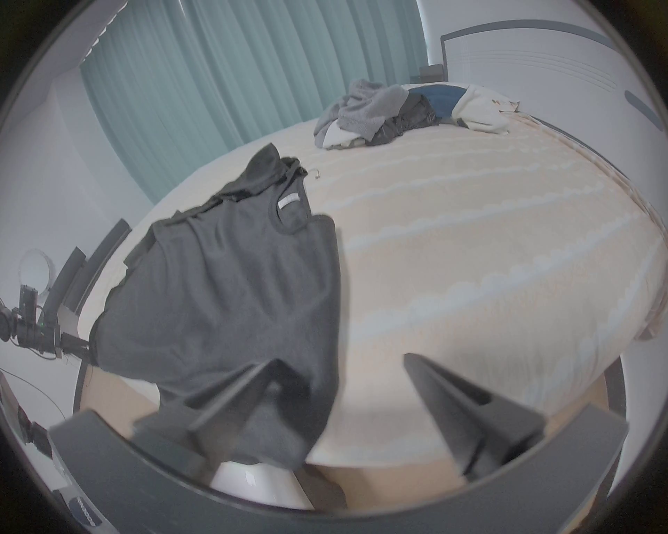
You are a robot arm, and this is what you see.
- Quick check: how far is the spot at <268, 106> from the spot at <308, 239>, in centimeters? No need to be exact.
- Estimated: 167 cm.
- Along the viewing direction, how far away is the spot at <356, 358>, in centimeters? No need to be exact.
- The depth is 10 cm.
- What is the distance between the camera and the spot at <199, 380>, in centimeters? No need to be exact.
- About 11 cm.
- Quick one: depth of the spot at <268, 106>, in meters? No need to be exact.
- Its depth is about 1.11 m.
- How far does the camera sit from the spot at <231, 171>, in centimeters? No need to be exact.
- It's roughly 51 cm from the lens.
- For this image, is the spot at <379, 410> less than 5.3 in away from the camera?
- yes
